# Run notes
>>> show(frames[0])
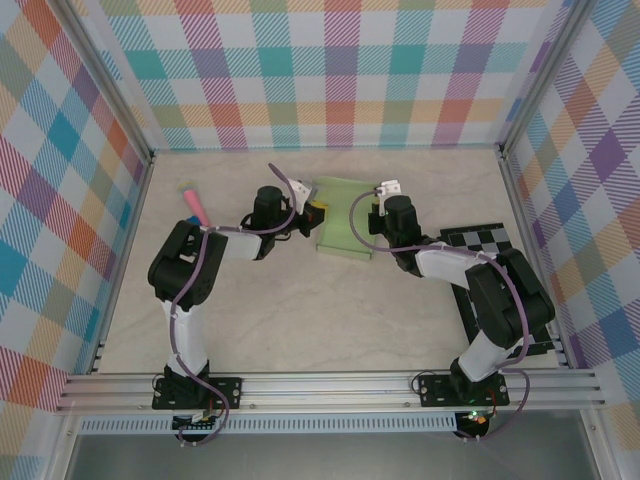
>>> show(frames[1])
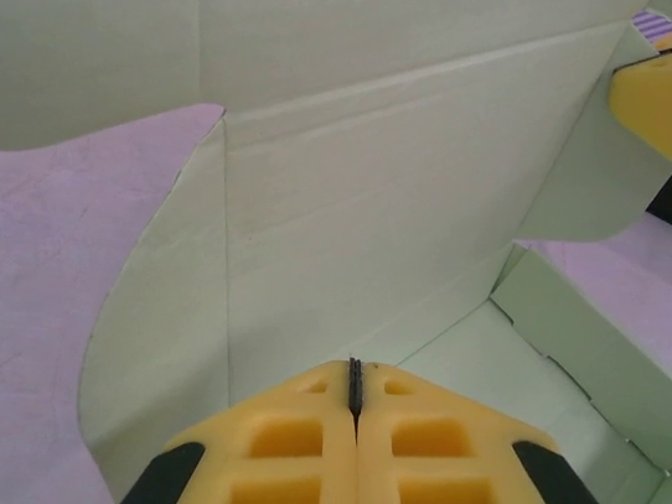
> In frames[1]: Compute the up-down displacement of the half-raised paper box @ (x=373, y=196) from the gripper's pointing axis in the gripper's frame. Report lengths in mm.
up 25 mm
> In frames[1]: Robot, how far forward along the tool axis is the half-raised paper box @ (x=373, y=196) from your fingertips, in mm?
36 mm
